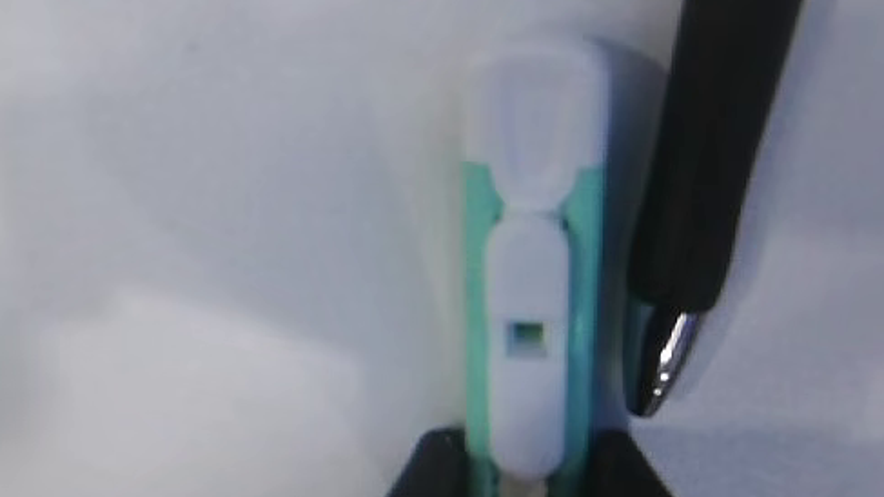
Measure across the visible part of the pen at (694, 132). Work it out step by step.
Actual span: about 1.1 cm
Edges: (659, 124), (756, 148)
Apparent span = sqrt((756 - 659)^2 + (148 - 124)^2) = 100 px
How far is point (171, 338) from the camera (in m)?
0.12
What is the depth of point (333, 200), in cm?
10.7
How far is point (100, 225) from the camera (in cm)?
11.0
